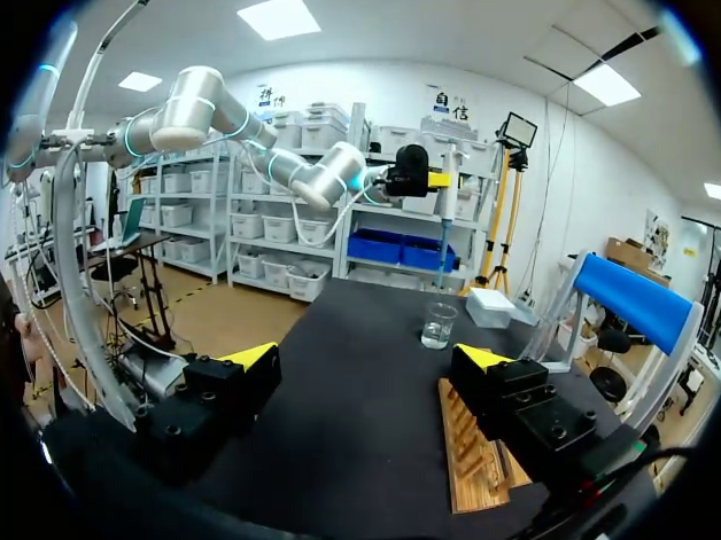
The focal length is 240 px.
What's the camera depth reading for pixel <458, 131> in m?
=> About 1.97 meters.
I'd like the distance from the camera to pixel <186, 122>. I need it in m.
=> About 0.31 meters.
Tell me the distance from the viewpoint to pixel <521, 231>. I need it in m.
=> About 2.13 meters.
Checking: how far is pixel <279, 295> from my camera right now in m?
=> About 2.28 meters.
